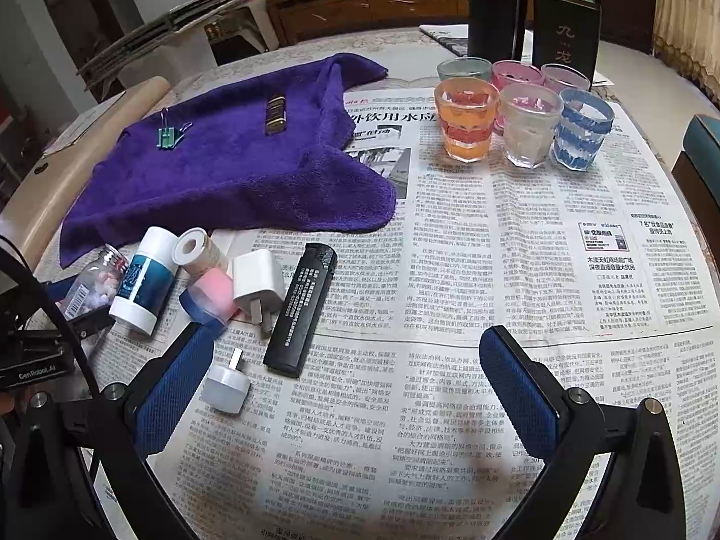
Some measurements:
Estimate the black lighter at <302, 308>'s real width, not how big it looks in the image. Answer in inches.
0.9
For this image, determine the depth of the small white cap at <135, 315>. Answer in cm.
16.7
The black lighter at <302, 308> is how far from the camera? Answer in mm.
167
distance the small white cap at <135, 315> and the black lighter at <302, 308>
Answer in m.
0.115
